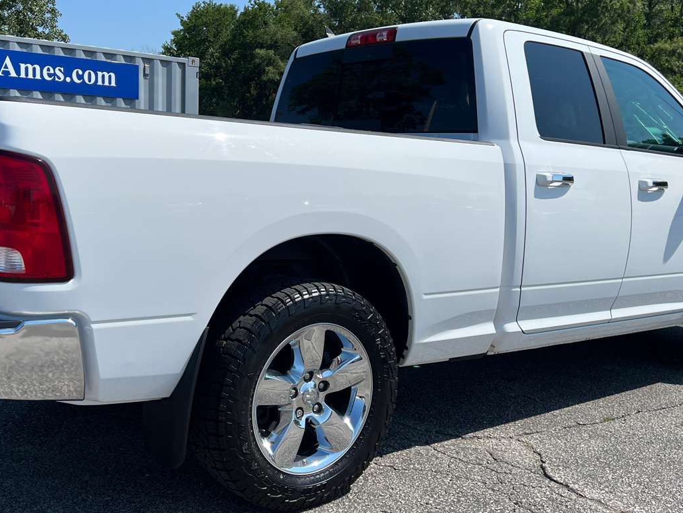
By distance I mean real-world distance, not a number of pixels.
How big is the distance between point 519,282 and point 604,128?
1094 millimetres

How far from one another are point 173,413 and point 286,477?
1.66 ft

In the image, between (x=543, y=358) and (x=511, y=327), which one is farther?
(x=543, y=358)

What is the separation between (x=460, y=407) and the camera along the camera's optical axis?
428 cm

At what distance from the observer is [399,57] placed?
3965 mm

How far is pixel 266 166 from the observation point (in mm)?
2668

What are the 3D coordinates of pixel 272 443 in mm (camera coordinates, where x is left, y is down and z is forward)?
(252, 681, 2847)

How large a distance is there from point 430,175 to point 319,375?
92 centimetres

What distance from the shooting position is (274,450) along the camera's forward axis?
284 cm

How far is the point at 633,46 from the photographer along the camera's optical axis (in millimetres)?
33878

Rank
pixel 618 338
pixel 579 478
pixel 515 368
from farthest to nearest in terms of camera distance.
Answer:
pixel 618 338 → pixel 515 368 → pixel 579 478

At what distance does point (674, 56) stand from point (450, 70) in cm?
3704

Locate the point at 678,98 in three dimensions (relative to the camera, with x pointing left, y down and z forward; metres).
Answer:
(-1.97, -0.92, 4.57)

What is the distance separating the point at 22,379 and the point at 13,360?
2.7 inches

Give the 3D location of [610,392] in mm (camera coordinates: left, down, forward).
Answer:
(-1603, 812, 4698)

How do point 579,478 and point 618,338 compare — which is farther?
point 618,338

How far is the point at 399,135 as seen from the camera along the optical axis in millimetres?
3319

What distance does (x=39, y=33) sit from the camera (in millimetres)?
41310

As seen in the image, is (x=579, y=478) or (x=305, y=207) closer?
(x=305, y=207)

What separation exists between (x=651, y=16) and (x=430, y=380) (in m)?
42.1

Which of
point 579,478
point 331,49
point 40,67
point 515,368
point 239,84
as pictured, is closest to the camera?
point 579,478

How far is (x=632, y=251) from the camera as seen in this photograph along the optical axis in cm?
409

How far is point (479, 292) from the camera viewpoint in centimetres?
344
